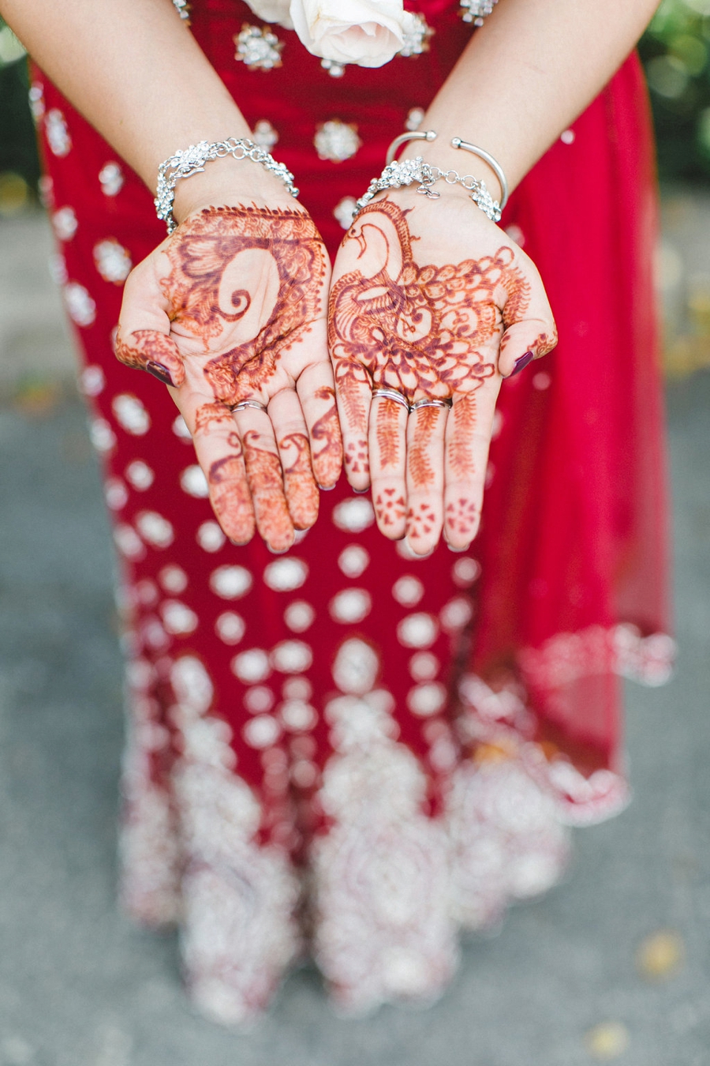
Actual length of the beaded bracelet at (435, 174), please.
Roughly 6.5 centimetres.
